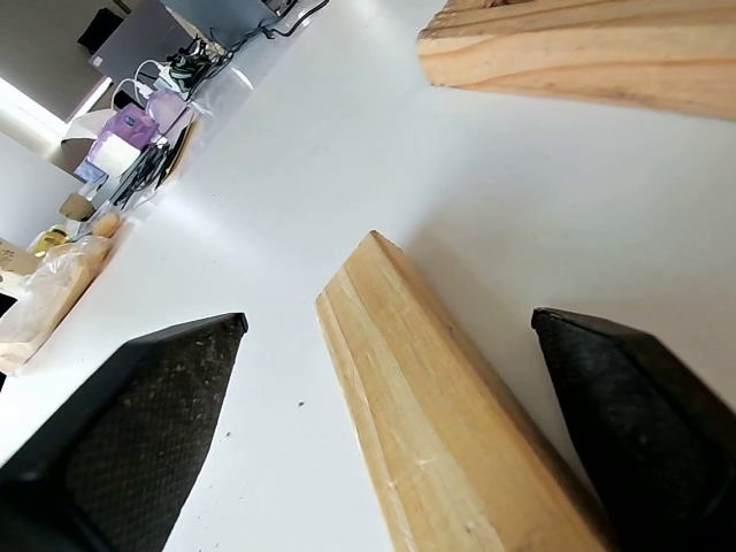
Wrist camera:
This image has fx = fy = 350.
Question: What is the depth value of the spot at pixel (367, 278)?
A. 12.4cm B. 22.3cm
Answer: A

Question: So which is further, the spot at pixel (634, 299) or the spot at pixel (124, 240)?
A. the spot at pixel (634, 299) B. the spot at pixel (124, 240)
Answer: B

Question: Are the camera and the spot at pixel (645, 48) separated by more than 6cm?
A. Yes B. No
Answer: A

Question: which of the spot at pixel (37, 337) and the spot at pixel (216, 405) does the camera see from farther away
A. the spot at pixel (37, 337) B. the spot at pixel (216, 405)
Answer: A

